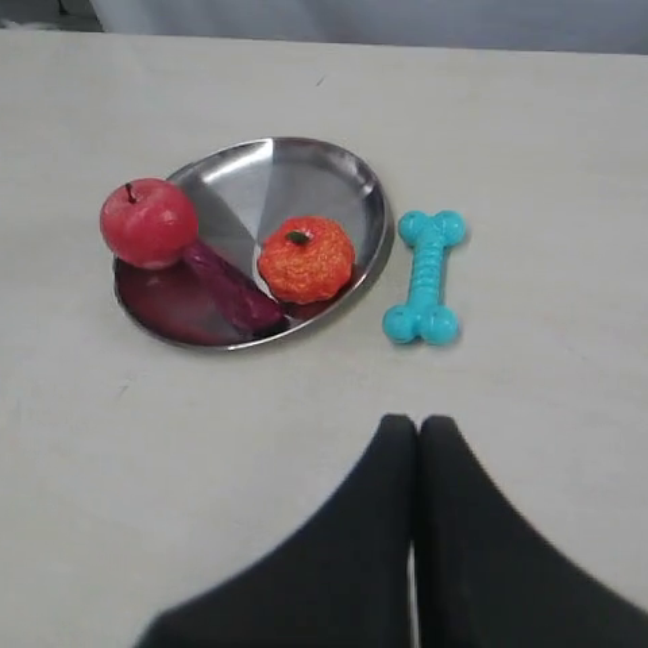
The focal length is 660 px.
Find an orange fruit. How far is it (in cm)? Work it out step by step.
Pixel: (305, 258)
Edges: (257, 260), (355, 260)
Span in the image = 355 - 257 = 98 px
True span: about 8.2 cm
Depth = focal length * true span / span in the image = 660 * 8.2 / 98 = 55.2 cm
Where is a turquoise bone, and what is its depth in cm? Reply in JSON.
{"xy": [427, 277], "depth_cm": 54.5}
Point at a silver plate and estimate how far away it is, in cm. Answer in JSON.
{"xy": [276, 168], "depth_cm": 68.6}
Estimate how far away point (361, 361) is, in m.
0.535
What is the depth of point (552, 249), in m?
0.573
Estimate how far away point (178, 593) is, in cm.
44.6
